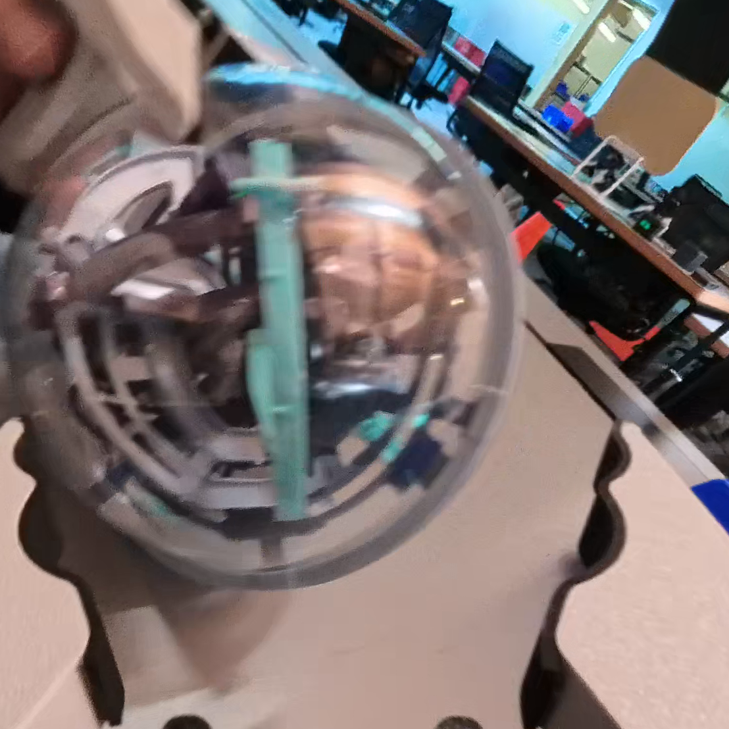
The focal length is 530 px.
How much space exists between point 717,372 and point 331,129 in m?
0.927

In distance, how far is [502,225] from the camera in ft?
0.502

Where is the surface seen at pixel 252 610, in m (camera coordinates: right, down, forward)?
(-0.044, 0.097, 0.191)

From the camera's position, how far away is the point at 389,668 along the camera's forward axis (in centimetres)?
20.7

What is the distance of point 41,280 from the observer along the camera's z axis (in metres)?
0.131

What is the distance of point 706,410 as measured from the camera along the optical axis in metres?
0.890

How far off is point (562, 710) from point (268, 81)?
5.62 inches

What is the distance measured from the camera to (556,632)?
68mm

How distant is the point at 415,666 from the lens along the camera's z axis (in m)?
0.215

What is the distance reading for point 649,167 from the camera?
192.4 centimetres

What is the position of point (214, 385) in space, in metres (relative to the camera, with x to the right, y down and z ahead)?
(-0.036, 0.006, 0.123)

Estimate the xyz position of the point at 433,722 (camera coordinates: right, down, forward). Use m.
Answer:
(0.027, 0.147, 0.199)

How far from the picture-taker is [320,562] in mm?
131

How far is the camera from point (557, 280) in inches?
103.58
